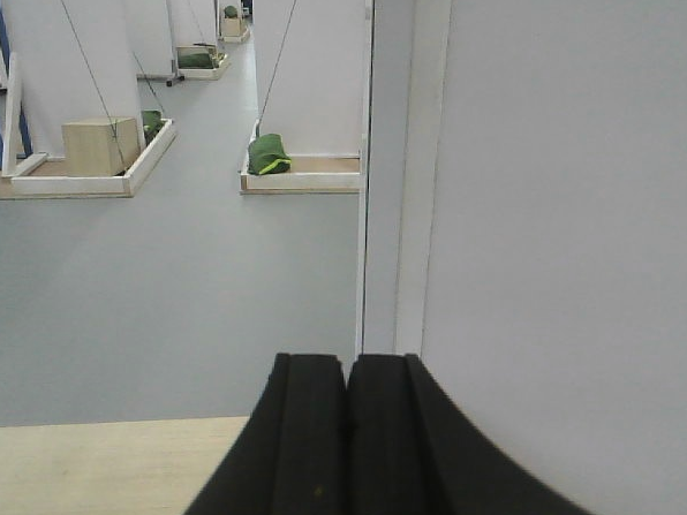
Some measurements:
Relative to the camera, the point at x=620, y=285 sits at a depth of 57.7 centimeters.
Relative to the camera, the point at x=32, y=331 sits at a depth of 172.6 centimeters.
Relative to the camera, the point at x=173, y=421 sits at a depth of 136.6 centimeters.
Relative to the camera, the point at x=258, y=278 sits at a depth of 201.6 centimeters.
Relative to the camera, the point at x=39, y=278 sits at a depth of 202.5 centimeters.
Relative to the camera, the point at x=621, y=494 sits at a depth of 71.0 centimeters.
